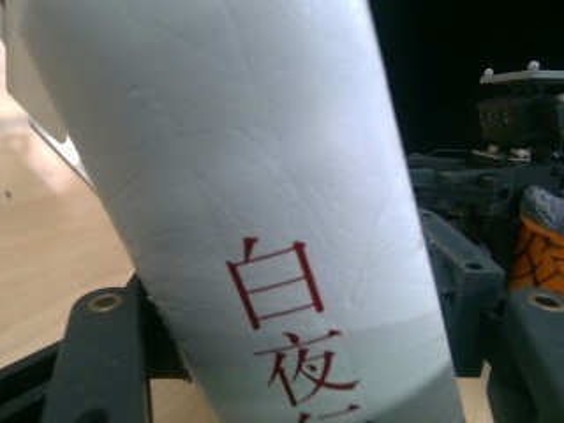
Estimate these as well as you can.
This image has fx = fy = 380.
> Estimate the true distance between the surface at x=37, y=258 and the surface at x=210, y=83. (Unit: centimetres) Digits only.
21.1
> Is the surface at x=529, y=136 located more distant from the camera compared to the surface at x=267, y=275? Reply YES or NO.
YES
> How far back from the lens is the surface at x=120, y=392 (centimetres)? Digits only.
4.9
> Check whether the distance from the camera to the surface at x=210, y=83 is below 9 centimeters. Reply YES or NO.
YES
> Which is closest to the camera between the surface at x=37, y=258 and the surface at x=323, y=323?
surface at x=323, y=323
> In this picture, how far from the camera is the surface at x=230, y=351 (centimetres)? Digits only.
6.7
